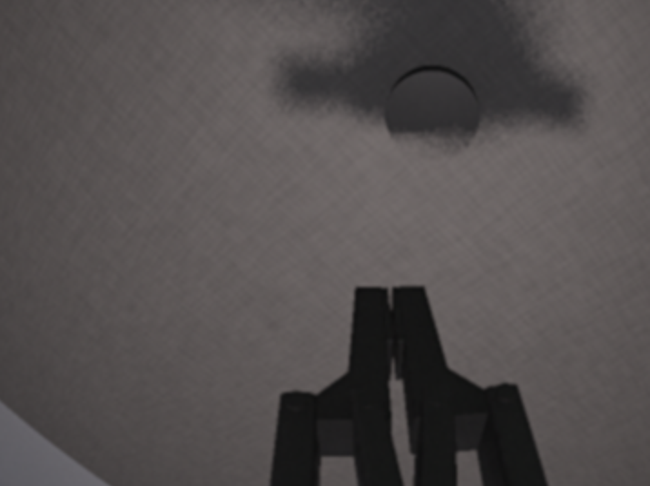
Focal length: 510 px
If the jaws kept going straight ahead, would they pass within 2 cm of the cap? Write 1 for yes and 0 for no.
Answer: 0
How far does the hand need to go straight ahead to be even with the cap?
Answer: Around 11.3 cm to go.
